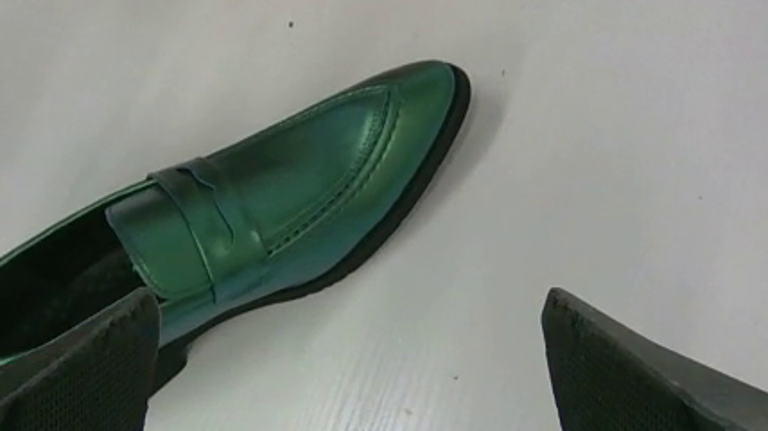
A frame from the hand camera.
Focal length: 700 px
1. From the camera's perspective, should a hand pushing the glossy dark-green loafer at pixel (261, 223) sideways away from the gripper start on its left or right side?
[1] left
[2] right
[2] right
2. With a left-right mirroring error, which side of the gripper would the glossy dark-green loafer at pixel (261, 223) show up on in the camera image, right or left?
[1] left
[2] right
[2] right
